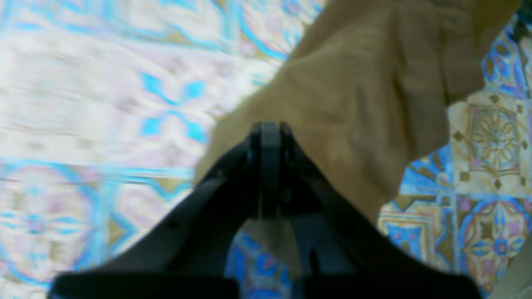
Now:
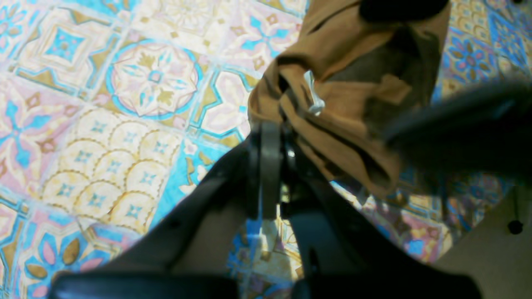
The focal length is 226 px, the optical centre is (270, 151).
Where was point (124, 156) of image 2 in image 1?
out of view
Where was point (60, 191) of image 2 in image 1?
out of view
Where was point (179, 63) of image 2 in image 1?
[30, 210]
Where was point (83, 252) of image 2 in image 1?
out of view
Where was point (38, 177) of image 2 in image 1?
out of view
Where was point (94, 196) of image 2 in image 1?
out of view
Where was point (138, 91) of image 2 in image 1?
out of view
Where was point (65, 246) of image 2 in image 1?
out of view
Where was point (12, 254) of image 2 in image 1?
out of view
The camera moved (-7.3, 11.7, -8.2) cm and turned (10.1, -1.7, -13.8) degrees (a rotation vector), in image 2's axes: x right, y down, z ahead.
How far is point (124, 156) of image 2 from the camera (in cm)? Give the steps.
Same point in image 1: out of view, so can't triangulate
Depth ≈ 20.1 cm
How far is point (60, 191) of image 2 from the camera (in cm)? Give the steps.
Same point in image 1: out of view, so can't triangulate
Depth ≈ 18.2 cm
